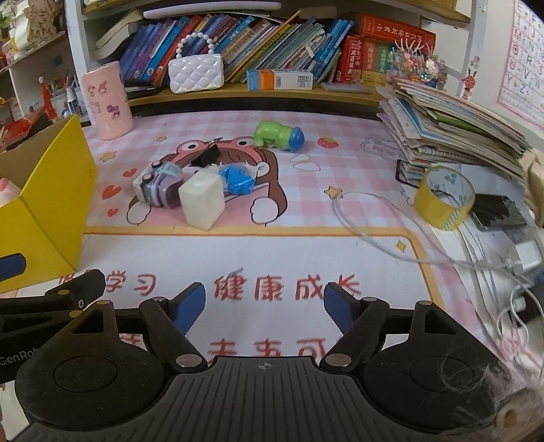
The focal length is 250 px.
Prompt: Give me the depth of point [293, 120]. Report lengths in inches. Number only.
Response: 18.7

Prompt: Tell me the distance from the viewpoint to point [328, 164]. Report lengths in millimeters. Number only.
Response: 366

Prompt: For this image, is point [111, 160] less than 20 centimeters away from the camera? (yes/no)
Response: No

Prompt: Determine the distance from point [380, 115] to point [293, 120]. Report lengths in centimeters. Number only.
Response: 19.5

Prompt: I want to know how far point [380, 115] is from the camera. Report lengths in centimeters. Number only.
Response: 47.0

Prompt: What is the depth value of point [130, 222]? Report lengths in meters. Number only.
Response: 0.284

